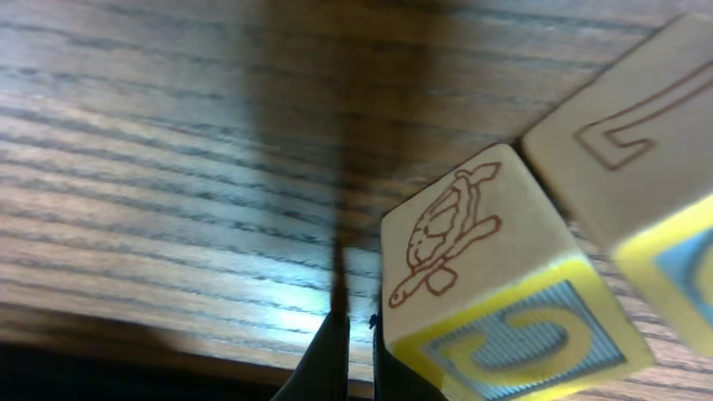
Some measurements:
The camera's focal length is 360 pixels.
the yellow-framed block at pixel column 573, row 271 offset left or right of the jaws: right by 3.1 cm
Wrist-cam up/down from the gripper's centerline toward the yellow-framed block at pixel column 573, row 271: up
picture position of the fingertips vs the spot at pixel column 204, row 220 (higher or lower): lower
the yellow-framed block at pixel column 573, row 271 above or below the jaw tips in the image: above
